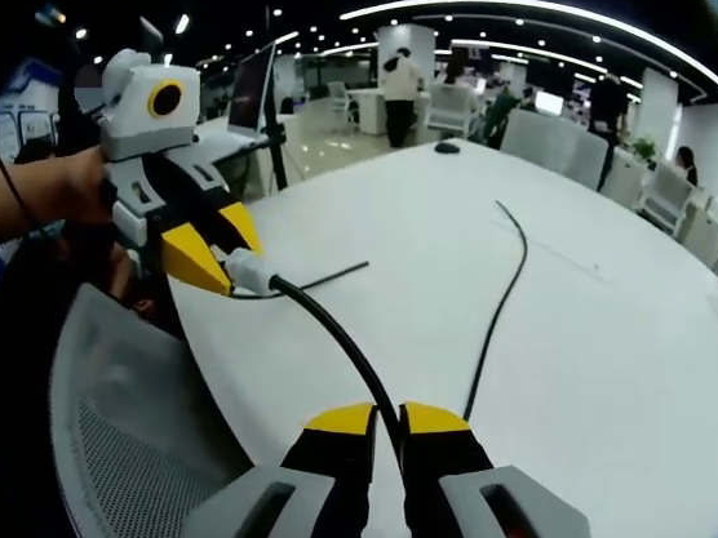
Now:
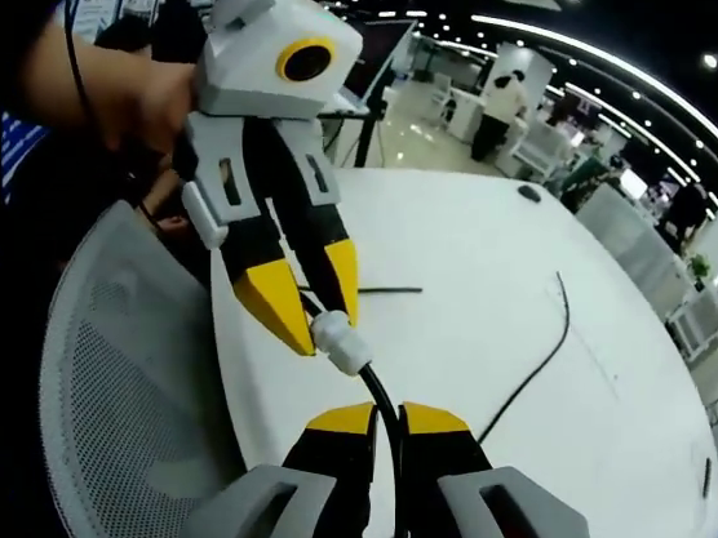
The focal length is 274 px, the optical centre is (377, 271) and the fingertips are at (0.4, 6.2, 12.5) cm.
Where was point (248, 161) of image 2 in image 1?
[151, 180]
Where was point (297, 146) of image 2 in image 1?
[184, 162]
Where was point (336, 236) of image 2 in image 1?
[228, 203]
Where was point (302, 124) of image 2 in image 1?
[184, 148]
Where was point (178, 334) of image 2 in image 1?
[170, 385]
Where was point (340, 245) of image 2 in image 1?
[233, 207]
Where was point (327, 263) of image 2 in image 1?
[225, 222]
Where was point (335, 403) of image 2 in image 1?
[330, 401]
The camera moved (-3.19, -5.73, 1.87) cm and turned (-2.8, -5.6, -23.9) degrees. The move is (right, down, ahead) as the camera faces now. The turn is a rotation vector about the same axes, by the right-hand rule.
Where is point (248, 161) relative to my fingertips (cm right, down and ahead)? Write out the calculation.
Match in image 1: (151, 180)
Lens distortion: too large to triangulate
Estimated depth ≈ 13.3 cm
Right of the camera ≈ -7.3 cm
Down from the camera ≈ -6.2 cm
From the fingertips = (right, down, depth) - fingertips = (-7.3, -6.2, 13.3) - (0.4, 6.2, 12.5) = (-7.7, -12.4, 0.8) cm
Would the fingertips close on that exact spot? no
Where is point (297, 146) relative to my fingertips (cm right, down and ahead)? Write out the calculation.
Match in image 1: (184, 162)
Lens distortion: too large to triangulate
Estimated depth ≈ 13.8 cm
Right of the camera ≈ -4.5 cm
Down from the camera ≈ -7.1 cm
From the fingertips = (right, down, depth) - fingertips = (-4.5, -7.1, 13.8) - (0.4, 6.2, 12.5) = (-4.9, -13.3, 1.3) cm
Would the fingertips close on that exact spot? no
